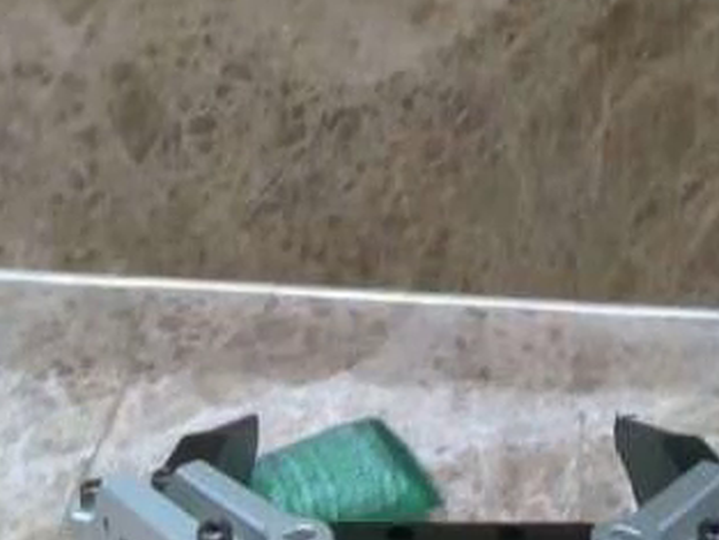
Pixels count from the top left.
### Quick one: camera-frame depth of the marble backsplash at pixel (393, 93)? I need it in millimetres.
approximately 295 mm

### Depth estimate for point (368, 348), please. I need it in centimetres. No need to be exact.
approximately 30 cm

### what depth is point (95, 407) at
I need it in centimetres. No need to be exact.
approximately 26 cm

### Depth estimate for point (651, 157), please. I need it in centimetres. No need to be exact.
approximately 31 cm

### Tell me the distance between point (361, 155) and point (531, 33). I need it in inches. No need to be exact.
approximately 3 in

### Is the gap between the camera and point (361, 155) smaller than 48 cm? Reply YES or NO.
YES

